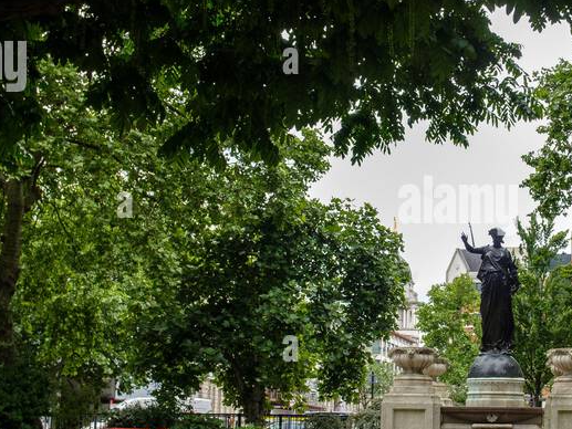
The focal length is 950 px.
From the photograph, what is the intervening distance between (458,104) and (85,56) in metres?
2.95

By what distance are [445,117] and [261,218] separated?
24456 millimetres

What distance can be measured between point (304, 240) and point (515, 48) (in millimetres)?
25459

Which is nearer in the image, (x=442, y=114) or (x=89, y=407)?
(x=442, y=114)

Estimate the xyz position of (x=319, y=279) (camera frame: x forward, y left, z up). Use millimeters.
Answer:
(33263, -1181, -2262)

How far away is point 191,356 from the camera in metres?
32.3

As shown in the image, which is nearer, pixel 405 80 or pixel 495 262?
pixel 405 80

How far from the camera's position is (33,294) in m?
32.9

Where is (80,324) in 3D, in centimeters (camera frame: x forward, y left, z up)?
(3147, 636, -351)

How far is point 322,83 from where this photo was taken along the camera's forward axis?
267 inches

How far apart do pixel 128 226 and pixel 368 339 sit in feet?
41.2

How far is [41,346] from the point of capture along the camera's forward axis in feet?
120

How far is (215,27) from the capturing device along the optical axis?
792 centimetres

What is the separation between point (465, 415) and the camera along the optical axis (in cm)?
1534

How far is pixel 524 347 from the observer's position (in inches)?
1312

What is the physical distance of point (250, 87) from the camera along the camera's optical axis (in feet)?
23.4

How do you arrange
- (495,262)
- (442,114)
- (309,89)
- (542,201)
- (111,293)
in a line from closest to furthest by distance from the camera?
(309,89) → (442,114) → (495,262) → (542,201) → (111,293)

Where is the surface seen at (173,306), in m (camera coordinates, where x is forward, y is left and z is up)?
(32.84, 3.68, -3.12)

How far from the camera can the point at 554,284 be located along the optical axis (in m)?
34.2

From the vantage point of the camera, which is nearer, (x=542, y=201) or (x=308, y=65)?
(x=308, y=65)

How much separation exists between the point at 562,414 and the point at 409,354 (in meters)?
2.74

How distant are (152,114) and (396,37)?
254 centimetres

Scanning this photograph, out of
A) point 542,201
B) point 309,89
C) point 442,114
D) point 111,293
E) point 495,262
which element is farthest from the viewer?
point 111,293
